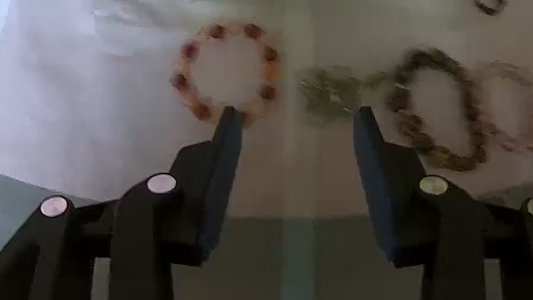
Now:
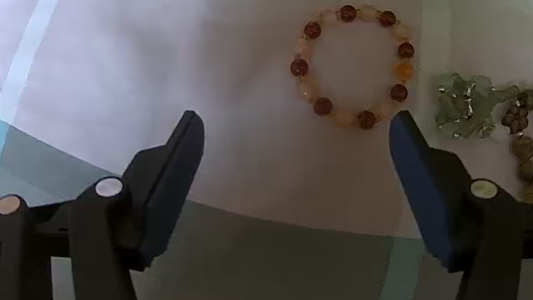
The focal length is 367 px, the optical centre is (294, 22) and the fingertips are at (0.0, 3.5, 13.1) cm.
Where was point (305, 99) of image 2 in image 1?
[187, 107]
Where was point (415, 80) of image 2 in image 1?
[284, 79]
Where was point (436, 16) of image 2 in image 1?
[297, 21]
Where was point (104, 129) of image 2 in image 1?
[39, 154]
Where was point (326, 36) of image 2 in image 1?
[201, 53]
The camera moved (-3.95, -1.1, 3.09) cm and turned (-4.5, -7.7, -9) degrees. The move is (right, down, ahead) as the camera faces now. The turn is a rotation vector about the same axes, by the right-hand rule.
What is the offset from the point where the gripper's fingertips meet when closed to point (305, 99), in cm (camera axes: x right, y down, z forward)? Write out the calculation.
In image 1: (187, 107)
Lens distortion: too large to triangulate
Depth ≈ 15.6 cm
Right of the camera = (x − centre x) × depth ÷ focal length = (305 − 294) × 15.6 ÷ 367 = 0.5 cm
Down from the camera = (y − centre y) × depth ÷ focal length = (99 − 22) × 15.6 ÷ 367 = 3.3 cm
From the fingertips = (right, down, depth) − fingertips = (0.5, 3.3, 15.6) − (0.0, 3.5, 13.1) = (0.5, -0.2, 2.5) cm
Between the fingers? no
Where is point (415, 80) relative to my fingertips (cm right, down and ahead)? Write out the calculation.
In image 1: (284, 79)
Lens distortion: too large to triangulate
Depth ≈ 16.0 cm
Right of the camera ≈ 5.5 cm
Down from the camera ≈ 2.6 cm
From the fingertips = (right, down, depth) − fingertips = (5.5, 2.6, 16.0) − (0.0, 3.5, 13.1) = (5.5, -0.9, 2.9) cm
Between the fingers? no
